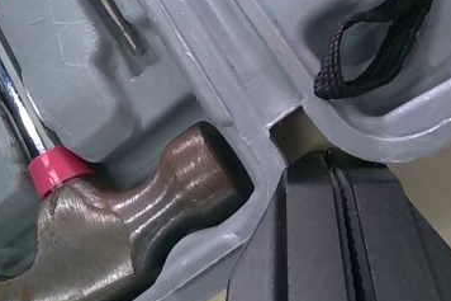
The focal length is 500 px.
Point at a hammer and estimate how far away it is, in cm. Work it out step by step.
Position in the image: (112, 238)
Edge pixels: (52, 190), (128, 292)
Size in the image = √((128 − 52)² + (292 − 190)²) = 127 px
Actual size ≈ 2.7 cm
Distance from the camera = focal length × actual size ÷ size in the image = 500 × 2.7 ÷ 127 = 10.6 cm
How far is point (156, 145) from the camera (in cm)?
10.9
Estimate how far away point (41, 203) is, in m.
0.108
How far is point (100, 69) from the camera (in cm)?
10.9
